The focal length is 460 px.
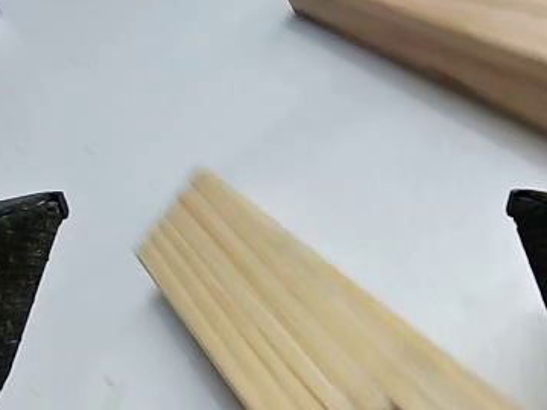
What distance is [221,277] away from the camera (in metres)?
0.132

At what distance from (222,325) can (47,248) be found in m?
0.050

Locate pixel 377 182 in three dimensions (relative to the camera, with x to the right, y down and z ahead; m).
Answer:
(0.033, -0.007, 0.145)

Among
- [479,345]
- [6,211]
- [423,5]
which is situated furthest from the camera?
[423,5]

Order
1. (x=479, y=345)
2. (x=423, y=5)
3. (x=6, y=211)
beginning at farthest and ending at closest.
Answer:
(x=423, y=5)
(x=479, y=345)
(x=6, y=211)

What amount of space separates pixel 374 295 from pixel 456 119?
0.064 meters

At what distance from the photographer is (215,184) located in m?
0.155

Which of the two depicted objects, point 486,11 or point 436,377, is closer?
point 436,377

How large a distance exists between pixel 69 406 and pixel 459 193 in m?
0.135

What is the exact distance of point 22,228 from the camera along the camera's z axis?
0.083 m

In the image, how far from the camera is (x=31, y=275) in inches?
3.37

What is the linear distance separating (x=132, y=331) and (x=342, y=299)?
78mm

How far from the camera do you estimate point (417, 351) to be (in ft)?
0.322

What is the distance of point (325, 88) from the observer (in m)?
0.181

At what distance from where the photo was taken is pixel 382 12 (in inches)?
6.38

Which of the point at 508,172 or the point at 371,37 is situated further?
the point at 371,37

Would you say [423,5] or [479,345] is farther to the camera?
[423,5]

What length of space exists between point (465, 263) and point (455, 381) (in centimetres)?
3.6

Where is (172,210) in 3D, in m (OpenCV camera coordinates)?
(-0.034, 0.002, 0.157)

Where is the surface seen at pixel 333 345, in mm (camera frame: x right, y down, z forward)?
(14, 32, 107)

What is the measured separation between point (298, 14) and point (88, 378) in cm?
18.3

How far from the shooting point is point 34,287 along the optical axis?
8.7 centimetres

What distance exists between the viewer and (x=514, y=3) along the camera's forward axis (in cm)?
13.1
